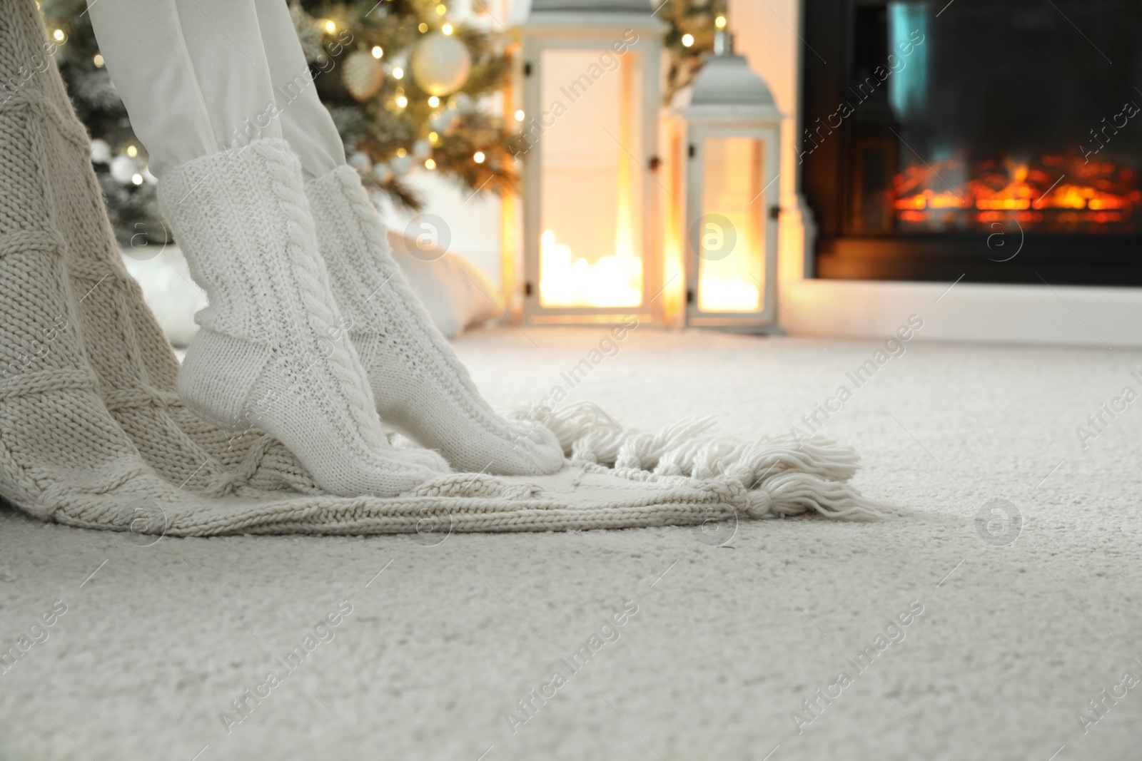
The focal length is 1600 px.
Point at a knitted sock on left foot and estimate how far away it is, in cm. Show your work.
Position in the image: (414, 344)
Opposite edges: (306, 185), (502, 475)
Span in the image = sqrt((502 - 306)^2 + (475 - 185)^2) = 350 px
Real span ≈ 26.1 cm
Depth = focal length * real span / span in the image = 1600 * 26.1 / 350 = 119.3 cm
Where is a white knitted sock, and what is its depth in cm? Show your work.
Position in the image: (275, 324)
Opposite edges: (203, 156), (354, 496)
Span in the image = sqrt((354 - 203)^2 + (496 - 156)^2) = 372 px
Real span ≈ 25.2 cm
Depth = focal length * real span / span in the image = 1600 * 25.2 / 372 = 108.4 cm
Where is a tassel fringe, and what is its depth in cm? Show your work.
Position in the image: (719, 460)
Opposite edges: (509, 416), (883, 511)
Span in the image = sqrt((883 - 509)^2 + (511 - 416)^2) = 386 px
Real span ≈ 28.6 cm
Depth = focal length * real span / span in the image = 1600 * 28.6 / 386 = 118.5 cm
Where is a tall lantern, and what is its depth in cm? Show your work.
Position in the image: (732, 195)
Opposite edges: (728, 33), (736, 330)
Span in the image = sqrt((736 - 728)^2 + (330 - 33)^2) = 297 px
Real span ≈ 44.8 cm
Depth = focal length * real span / span in the image = 1600 * 44.8 / 297 = 241.3 cm
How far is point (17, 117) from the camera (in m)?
1.112
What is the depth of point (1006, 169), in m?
2.494
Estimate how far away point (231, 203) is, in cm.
108.6
